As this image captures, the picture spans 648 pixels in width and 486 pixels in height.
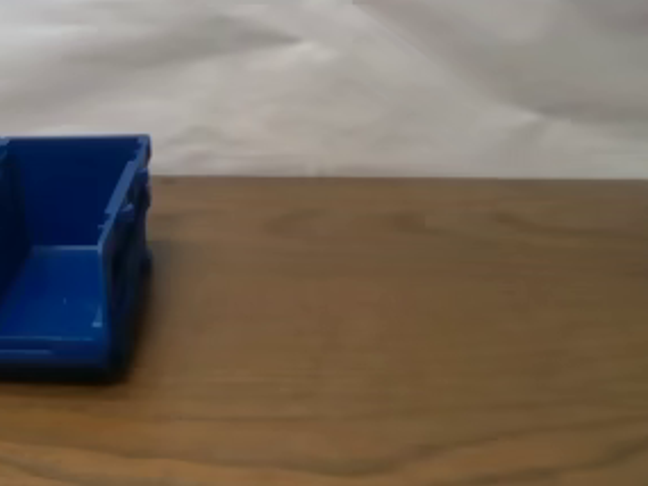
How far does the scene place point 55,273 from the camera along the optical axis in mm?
456

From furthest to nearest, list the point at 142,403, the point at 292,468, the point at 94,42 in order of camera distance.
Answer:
the point at 94,42
the point at 142,403
the point at 292,468

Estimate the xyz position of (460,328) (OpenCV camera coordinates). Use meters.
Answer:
(0.075, 0.049, 0.438)

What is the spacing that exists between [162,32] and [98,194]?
147 millimetres

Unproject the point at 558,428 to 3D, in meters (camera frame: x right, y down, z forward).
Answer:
(0.109, 0.088, 0.370)

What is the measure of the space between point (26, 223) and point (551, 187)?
39.8 centimetres

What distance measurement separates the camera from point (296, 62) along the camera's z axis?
56.2cm

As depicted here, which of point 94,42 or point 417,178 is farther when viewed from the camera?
point 417,178

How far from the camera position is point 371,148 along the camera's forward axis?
598 millimetres

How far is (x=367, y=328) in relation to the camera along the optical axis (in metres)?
0.432

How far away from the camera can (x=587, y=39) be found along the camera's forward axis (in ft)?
1.873

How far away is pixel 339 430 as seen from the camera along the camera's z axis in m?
0.356

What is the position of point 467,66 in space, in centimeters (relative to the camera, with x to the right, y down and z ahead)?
(10.1, -12.8, 57.3)

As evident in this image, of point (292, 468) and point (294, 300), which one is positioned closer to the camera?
point (292, 468)

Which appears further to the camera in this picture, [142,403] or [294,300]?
[294,300]

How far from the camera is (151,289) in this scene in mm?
455

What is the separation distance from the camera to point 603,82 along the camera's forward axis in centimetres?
58.7

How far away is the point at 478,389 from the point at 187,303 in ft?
0.566

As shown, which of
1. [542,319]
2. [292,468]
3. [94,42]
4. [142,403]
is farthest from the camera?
[94,42]

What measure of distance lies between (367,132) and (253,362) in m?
0.254

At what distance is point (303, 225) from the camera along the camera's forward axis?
0.540 metres

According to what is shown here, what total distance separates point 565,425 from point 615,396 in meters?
0.039

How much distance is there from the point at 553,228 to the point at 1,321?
38.1 cm
